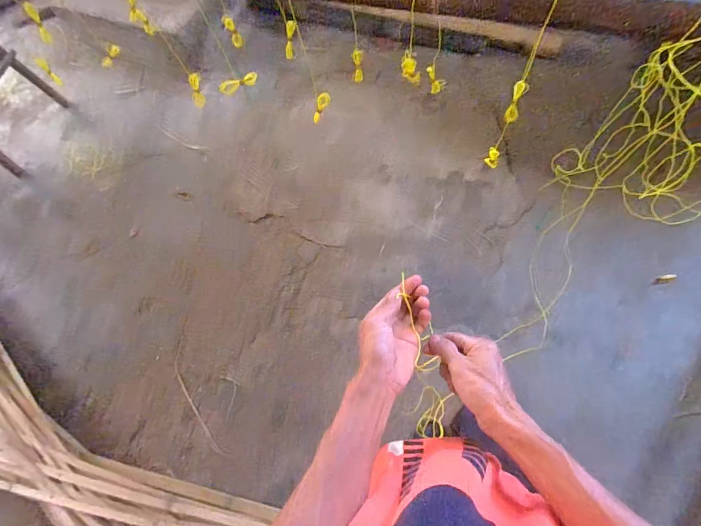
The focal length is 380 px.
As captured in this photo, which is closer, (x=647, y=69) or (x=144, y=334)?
(x=647, y=69)

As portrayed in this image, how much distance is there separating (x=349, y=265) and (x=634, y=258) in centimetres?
88.5

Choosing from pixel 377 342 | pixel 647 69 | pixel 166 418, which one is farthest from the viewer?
pixel 166 418

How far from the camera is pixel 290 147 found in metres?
1.477

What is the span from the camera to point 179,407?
4.055ft

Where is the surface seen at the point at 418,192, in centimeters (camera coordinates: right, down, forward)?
(24.1, -25.2, 137.0)

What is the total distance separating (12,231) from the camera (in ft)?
5.069

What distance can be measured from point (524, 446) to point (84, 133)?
74.55 inches

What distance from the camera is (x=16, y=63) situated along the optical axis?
1404mm

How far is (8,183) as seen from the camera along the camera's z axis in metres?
1.547

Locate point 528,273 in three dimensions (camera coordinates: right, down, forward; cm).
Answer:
(56.1, 3.2, 120.9)

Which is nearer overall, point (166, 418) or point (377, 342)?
point (377, 342)

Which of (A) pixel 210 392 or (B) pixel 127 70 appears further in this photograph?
(B) pixel 127 70

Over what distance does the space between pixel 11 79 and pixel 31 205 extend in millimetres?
567

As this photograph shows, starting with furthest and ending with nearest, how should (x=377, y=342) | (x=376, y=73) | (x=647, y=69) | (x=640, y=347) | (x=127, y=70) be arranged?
(x=127, y=70) > (x=376, y=73) > (x=640, y=347) > (x=647, y=69) > (x=377, y=342)

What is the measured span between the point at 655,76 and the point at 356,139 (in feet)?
3.104

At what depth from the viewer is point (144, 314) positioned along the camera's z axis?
137.0cm

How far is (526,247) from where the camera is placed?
48.88 inches

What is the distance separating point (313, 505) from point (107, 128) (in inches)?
70.07

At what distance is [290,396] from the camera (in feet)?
4.202

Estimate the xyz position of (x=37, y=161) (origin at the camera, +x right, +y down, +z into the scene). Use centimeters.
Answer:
(-124.9, -40.6, 153.2)

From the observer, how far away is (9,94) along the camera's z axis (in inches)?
64.01

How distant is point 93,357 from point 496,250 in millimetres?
1420
